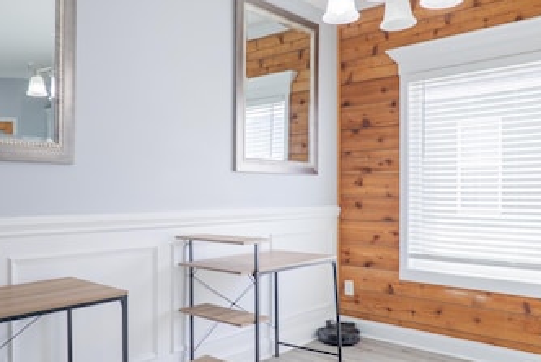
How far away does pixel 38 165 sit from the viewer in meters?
2.20

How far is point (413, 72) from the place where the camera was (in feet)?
12.3

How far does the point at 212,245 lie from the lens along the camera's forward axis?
9.97 ft

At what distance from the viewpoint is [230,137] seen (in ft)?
10.4

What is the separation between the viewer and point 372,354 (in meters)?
3.52

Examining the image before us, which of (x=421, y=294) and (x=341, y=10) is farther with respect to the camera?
(x=421, y=294)

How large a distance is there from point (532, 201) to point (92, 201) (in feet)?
8.76

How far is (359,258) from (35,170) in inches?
104

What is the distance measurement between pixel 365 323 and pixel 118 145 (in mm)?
2464

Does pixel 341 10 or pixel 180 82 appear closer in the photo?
pixel 341 10

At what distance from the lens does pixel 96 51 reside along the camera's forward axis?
2.42 metres

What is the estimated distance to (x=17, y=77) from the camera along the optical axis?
83.9 inches

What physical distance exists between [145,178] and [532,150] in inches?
94.3

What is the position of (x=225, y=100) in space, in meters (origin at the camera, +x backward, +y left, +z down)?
(-3.15, 0.29, -0.51)

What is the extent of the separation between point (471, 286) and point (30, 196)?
9.33ft

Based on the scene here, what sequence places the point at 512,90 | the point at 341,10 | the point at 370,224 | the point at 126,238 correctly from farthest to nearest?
the point at 370,224
the point at 512,90
the point at 126,238
the point at 341,10

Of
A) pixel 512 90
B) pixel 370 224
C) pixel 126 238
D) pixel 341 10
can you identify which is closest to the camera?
pixel 341 10

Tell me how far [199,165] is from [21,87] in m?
1.12

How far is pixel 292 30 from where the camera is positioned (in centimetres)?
371

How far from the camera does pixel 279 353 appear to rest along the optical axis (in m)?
3.46

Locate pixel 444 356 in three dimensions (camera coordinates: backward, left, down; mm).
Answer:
(-3533, -1195, 1221)

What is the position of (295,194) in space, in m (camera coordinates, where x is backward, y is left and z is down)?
(-3.72, -0.18, 0.10)

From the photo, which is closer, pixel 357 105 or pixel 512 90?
pixel 512 90
